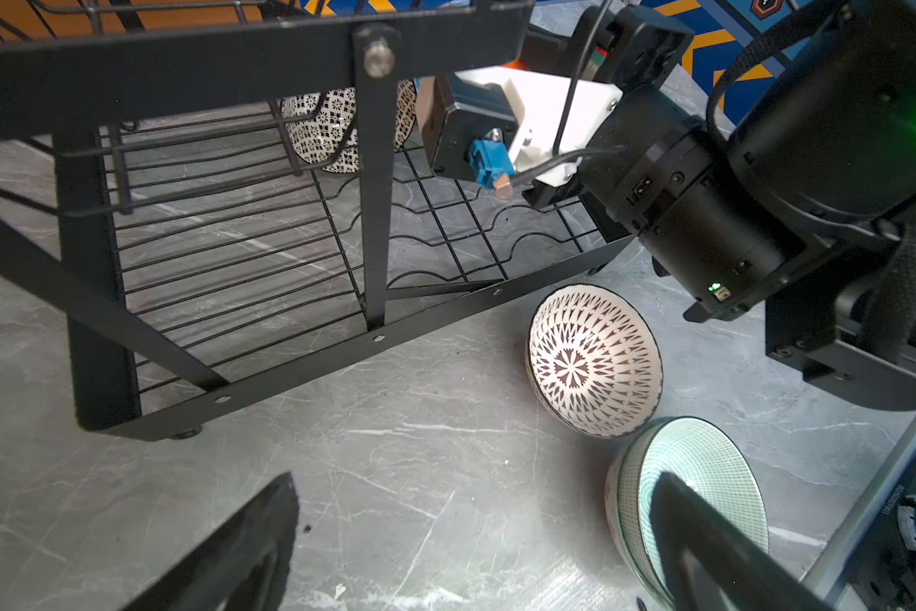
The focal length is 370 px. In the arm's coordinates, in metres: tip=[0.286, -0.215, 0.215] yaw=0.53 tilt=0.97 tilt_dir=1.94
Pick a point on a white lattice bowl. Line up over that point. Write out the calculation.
White lattice bowl: pixel (593, 354)
Where the gripper would land: (410, 495)
Error right in the picture ≈ 0.156 m
Error up in the picture ≈ 0.104 m
Picture right, in the arm's axes = (cos(yaw), sin(yaw)) = (cos(0.53), sin(0.53)) = (0.863, 0.506)
Picture up, in the arm's axes = (-sin(yaw), cos(yaw)) = (-0.506, 0.863)
Move = error right · picture right + error up · picture up = 0.156 · (0.863, 0.506) + 0.104 · (-0.506, 0.863) = (0.082, 0.169) m
New position = tip + move = (0.286, -0.215) + (0.082, 0.169) = (0.368, -0.046) m
Length of the move = √(0.082² + 0.169²) = 0.188 m
Lined up to begin with (within 0.02 m)? 0.188 ≥ 0.02, so no
